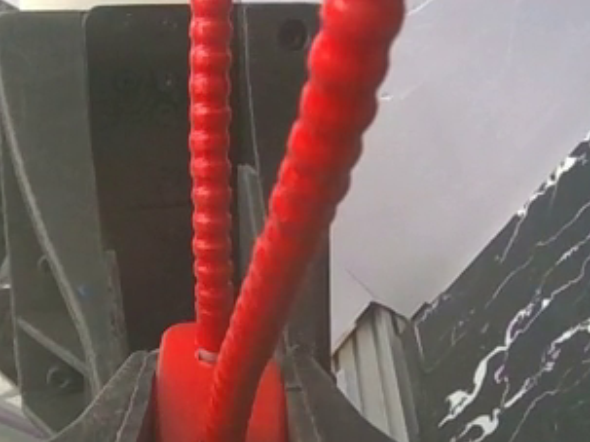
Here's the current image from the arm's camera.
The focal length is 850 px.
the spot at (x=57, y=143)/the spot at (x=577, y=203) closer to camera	The spot at (x=57, y=143).
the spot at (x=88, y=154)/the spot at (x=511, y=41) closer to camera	The spot at (x=88, y=154).
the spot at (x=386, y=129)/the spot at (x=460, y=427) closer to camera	The spot at (x=460, y=427).
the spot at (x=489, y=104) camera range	70 centimetres.
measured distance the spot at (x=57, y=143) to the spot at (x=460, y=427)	48 centimetres.
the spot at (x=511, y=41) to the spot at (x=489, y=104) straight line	5 centimetres.
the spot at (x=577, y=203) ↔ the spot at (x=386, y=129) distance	17 centimetres.
